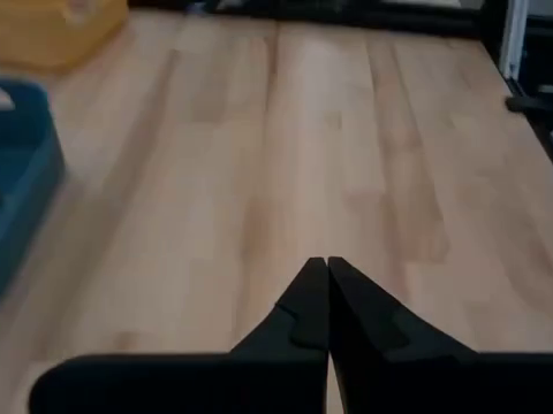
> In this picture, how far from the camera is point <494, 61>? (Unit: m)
Roughly 0.552 m
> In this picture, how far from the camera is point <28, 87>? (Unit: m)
Roughly 0.327 m
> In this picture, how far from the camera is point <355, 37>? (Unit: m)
Roughly 0.576 m
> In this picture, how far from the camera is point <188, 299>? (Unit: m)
Roughly 0.292 m
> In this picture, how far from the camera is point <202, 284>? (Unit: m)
Roughly 0.300 m
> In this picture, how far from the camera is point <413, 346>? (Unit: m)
Roughly 0.057 m
